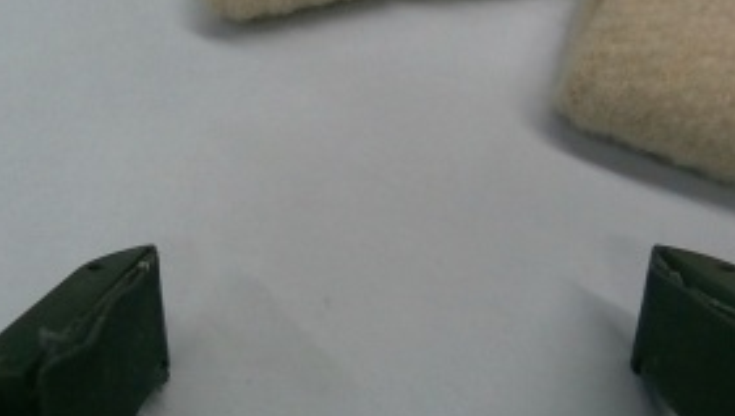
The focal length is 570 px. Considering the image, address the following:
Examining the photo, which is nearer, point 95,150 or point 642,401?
point 642,401

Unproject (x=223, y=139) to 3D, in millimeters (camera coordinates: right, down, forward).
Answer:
(-32, -15, 126)

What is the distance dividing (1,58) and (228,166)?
0.067 m

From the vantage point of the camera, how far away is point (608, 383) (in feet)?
0.328

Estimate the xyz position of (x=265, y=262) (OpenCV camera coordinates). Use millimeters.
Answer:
(-20, 11, 111)

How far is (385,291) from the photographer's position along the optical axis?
0.355 feet

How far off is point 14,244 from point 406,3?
0.107 metres

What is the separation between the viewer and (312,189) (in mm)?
120

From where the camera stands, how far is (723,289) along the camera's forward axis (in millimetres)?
71

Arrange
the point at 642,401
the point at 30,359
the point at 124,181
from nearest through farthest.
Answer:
the point at 30,359 → the point at 642,401 → the point at 124,181

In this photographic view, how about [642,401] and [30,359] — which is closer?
[30,359]

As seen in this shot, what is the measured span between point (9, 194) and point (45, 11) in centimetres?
5.5

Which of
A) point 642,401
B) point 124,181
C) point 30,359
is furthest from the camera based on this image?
point 124,181

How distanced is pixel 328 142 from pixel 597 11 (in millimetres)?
63

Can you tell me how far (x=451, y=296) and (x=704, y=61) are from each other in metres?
0.066

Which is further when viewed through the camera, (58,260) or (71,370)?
(58,260)

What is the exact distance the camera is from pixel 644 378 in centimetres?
10.0

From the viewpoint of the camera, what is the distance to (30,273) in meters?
0.109

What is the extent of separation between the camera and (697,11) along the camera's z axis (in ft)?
0.381

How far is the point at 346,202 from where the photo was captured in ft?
0.387

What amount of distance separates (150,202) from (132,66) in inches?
1.55

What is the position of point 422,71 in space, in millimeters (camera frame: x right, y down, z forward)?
(13, -32, 137)

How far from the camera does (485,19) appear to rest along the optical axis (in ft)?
0.481
